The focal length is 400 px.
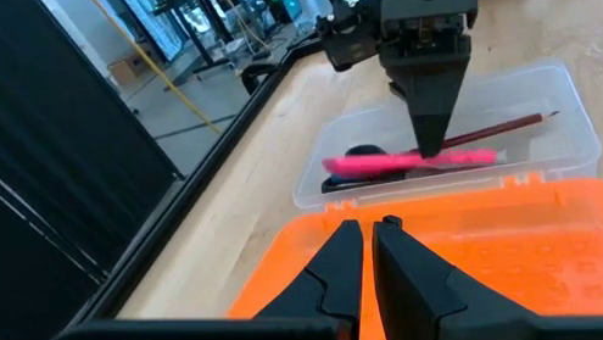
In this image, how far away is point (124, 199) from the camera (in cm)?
208.0

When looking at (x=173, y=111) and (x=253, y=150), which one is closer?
(x=253, y=150)

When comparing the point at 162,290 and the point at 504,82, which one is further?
the point at 162,290

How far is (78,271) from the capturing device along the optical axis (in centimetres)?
174.2

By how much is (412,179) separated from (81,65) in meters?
2.248

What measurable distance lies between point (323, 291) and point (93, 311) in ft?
1.264

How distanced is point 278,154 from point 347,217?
0.204 m

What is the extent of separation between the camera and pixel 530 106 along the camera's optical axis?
0.322 m

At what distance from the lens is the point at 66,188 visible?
5.961 ft

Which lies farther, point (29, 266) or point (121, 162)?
point (121, 162)

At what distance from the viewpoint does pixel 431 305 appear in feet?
0.205

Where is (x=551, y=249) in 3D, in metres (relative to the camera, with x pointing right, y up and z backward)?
(0.145, -0.046, -0.220)

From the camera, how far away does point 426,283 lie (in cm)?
6.9

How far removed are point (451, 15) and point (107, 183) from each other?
6.813ft

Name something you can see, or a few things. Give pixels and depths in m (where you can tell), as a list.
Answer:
- clear supply box [565,140]
- pink pen [413,161]: 0.301 m

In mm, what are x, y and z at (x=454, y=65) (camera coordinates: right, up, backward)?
(98, 67, -246)

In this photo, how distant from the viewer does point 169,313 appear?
0.351 meters

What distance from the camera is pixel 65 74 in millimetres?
1989
